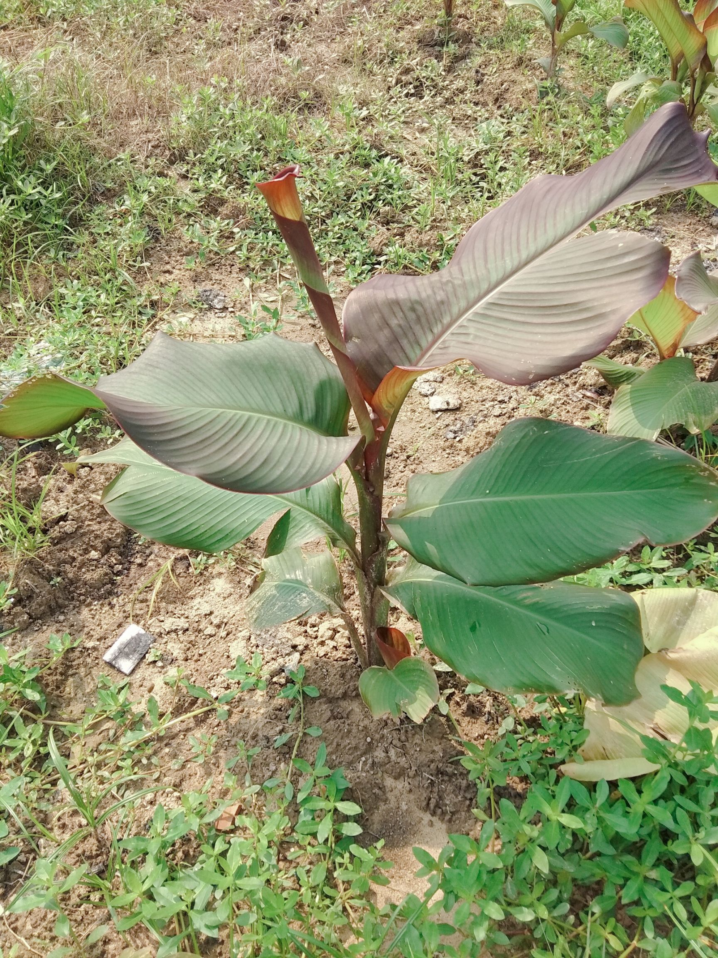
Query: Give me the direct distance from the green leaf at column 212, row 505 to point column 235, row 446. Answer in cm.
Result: 22
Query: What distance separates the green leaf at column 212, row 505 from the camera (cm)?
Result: 105
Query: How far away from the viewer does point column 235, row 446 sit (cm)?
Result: 86
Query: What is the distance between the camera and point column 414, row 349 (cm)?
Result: 97
